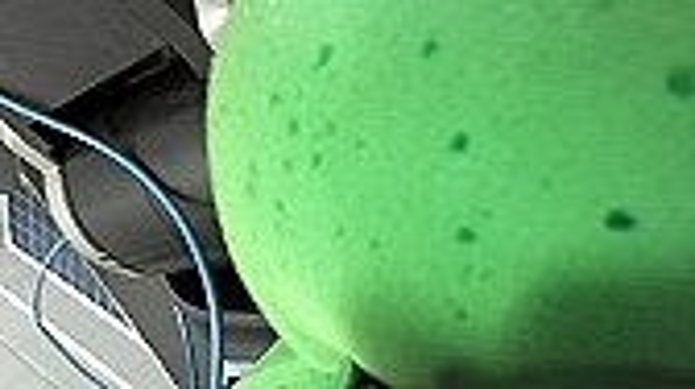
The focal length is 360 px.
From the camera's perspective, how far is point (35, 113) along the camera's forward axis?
16.5 cm

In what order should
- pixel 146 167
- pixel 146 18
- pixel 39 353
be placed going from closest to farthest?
1. pixel 146 18
2. pixel 146 167
3. pixel 39 353

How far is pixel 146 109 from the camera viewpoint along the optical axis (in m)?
0.173

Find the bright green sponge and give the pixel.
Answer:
(465, 180)

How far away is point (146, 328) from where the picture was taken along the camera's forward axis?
0.344m

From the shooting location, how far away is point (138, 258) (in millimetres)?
211

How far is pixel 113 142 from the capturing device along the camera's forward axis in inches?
7.00

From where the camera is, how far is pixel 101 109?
19.0cm

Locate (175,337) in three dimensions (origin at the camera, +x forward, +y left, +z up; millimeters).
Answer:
(329, 148, -128)

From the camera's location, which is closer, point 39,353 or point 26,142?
point 26,142

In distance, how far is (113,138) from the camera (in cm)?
17.8

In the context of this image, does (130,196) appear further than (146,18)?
Yes

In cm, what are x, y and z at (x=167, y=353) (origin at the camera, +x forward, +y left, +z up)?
(34.1, 16.1, -14.8)

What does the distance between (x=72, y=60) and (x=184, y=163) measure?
58 millimetres

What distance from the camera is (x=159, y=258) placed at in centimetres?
20.8

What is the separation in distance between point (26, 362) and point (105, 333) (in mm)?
153

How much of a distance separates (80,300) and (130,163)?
1.026m
